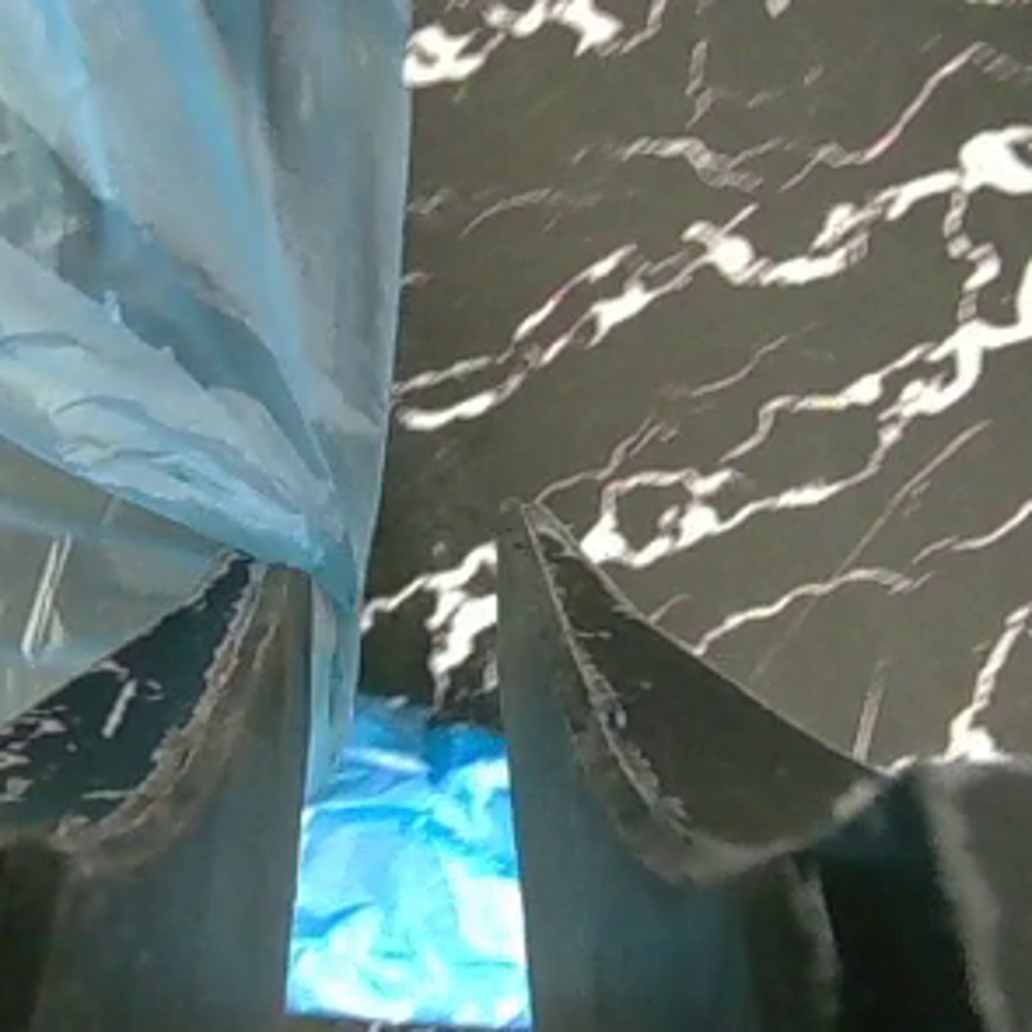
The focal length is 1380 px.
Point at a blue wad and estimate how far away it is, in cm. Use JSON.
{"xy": [414, 890], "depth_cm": 31.8}
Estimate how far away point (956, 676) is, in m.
0.40
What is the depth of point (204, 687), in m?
0.09
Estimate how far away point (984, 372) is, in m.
0.42
